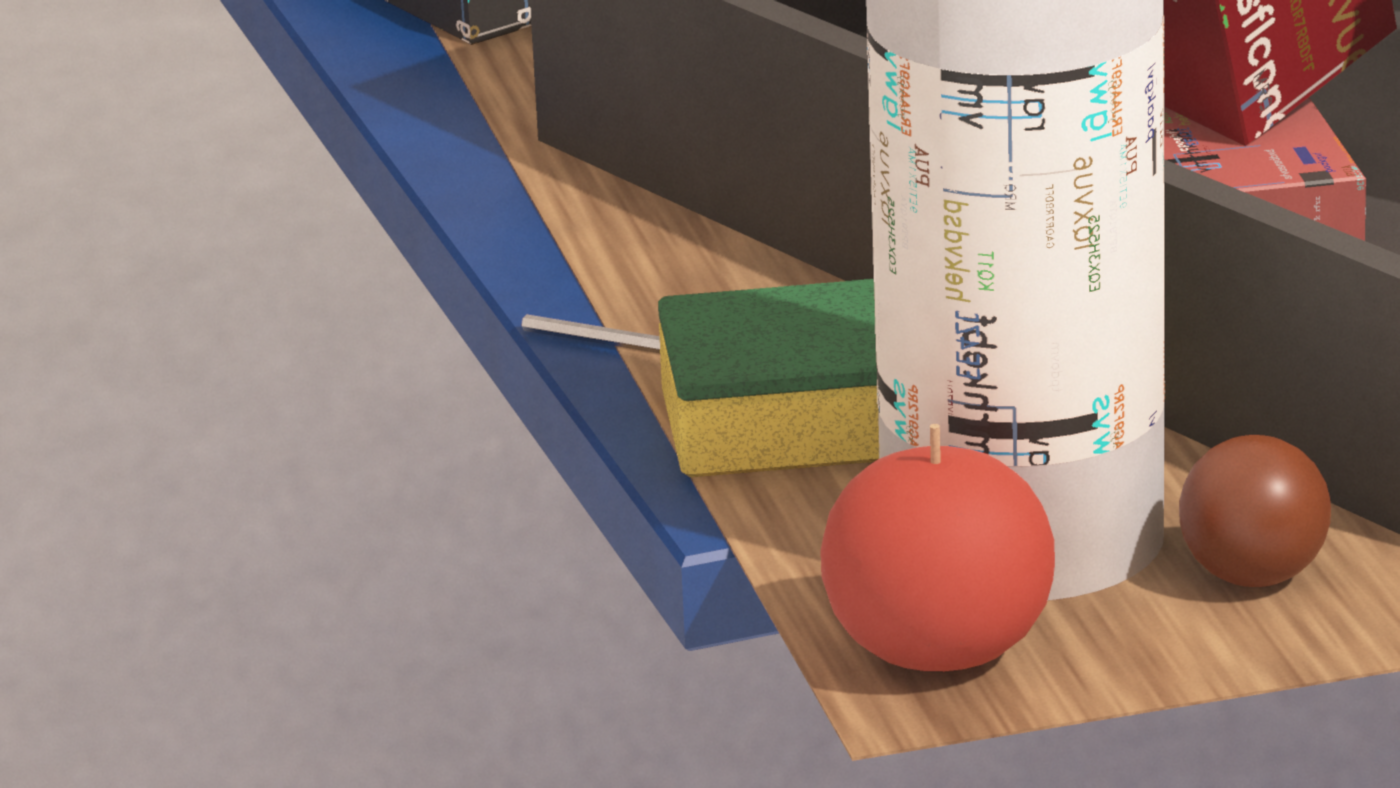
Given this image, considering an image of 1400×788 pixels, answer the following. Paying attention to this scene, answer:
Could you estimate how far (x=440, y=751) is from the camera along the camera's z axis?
261.8 centimetres

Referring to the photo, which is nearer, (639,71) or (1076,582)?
(1076,582)

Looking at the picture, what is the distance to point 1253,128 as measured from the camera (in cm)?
159.8

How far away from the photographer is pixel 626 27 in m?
1.643

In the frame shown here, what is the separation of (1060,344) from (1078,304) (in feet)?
0.038

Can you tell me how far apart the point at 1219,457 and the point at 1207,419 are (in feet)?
0.282

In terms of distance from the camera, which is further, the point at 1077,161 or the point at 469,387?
the point at 469,387

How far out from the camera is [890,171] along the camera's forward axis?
1.378m

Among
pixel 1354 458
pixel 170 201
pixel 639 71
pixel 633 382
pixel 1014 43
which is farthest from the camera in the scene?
pixel 170 201

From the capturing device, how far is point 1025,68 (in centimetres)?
134.4

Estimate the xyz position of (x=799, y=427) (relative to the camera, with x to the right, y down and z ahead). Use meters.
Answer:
(0.027, 0.009, 1.478)

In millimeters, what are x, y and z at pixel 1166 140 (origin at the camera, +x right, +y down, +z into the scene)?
(140, -76, 1606)

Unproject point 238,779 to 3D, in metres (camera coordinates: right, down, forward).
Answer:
(-0.224, 0.187, 2.601)

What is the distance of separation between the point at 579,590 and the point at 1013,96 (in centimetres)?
143.3

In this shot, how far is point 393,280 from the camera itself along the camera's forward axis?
10.224 ft

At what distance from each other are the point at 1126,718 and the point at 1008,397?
1252mm

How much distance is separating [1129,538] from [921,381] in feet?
0.237

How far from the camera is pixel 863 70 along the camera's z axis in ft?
5.108

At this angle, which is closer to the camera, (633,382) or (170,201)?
(633,382)

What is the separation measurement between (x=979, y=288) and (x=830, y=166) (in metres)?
0.217

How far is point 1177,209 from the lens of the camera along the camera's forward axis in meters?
1.466

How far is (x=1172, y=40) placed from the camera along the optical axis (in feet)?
5.238

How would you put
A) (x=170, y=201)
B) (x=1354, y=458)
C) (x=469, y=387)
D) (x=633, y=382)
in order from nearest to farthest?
(x=1354, y=458)
(x=633, y=382)
(x=469, y=387)
(x=170, y=201)
